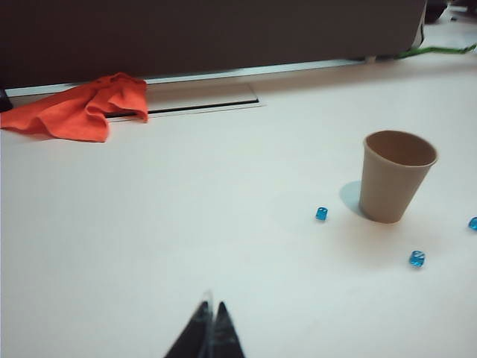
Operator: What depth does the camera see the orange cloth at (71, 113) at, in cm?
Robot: 60.1 cm.
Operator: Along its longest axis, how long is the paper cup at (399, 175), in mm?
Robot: 106 mm.
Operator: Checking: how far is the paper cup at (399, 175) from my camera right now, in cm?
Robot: 35.5 cm.
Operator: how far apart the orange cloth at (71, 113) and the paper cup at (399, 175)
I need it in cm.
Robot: 54.0 cm.
